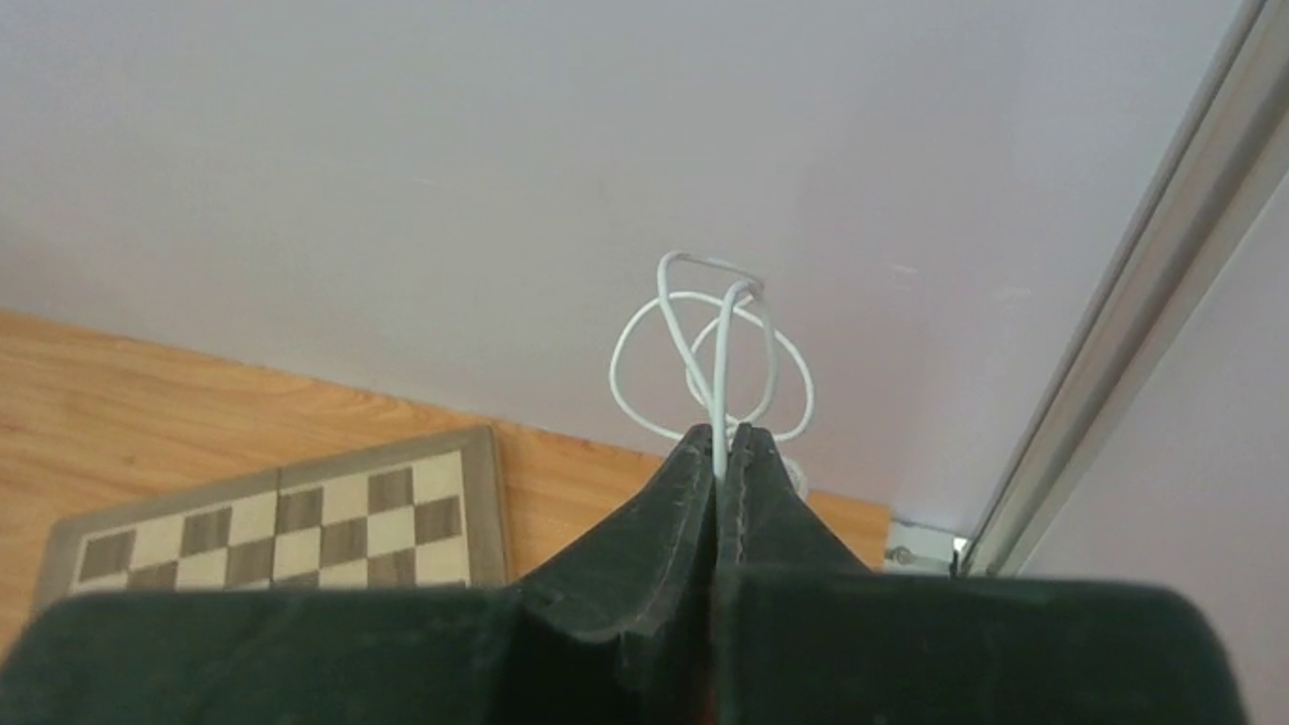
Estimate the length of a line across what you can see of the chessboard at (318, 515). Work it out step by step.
True size ~ 29.3 cm
Edge pixels: (53, 529), (497, 506)
Apparent size = sqrt((497 - 53)**2 + (529 - 506)**2) = 445 px
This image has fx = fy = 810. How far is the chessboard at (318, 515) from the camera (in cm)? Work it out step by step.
Depth = focal length * true size / apparent size = 810 * 29.3 / 445 = 53.3 cm
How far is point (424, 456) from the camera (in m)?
0.564
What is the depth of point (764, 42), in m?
0.312
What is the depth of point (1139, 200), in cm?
32.5
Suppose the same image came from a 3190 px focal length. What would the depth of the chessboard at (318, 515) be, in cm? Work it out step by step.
Depth = focal length * true size / apparent size = 3190 * 29.3 / 445 = 210.0 cm
